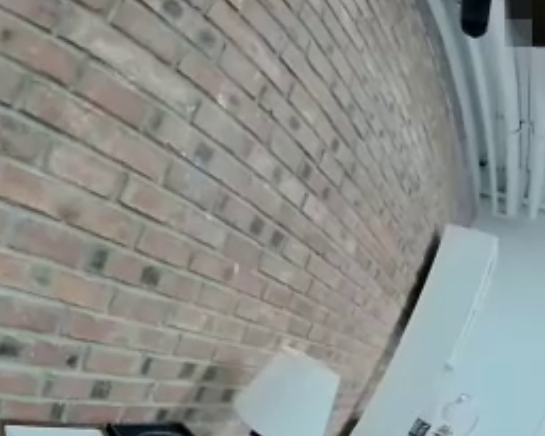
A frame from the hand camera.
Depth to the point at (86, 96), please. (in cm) Roughly 40.5 cm.
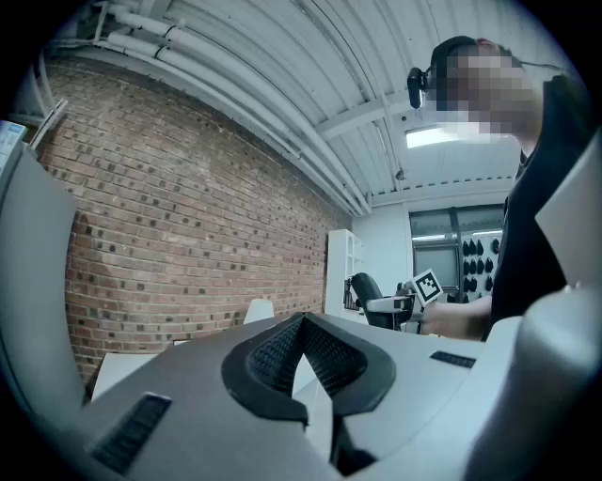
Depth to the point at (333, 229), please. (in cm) Roughly 227.0 cm.
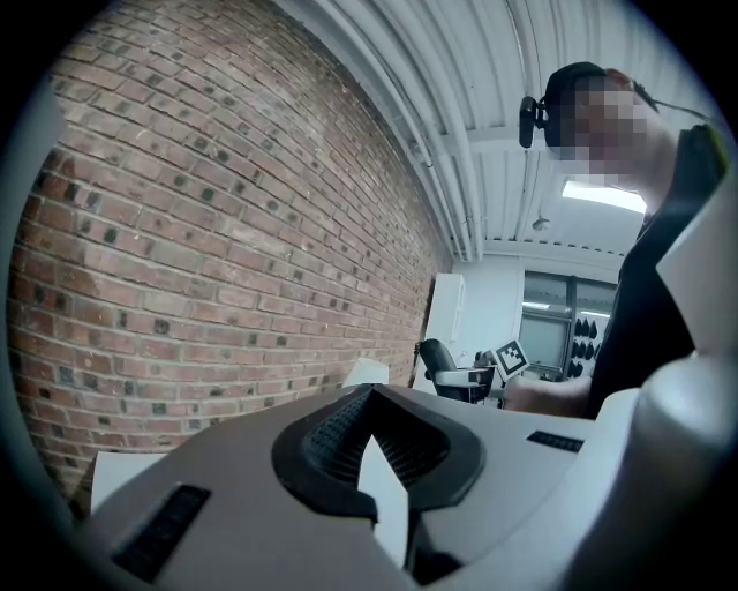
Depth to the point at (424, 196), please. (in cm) Roughly 151.5 cm.
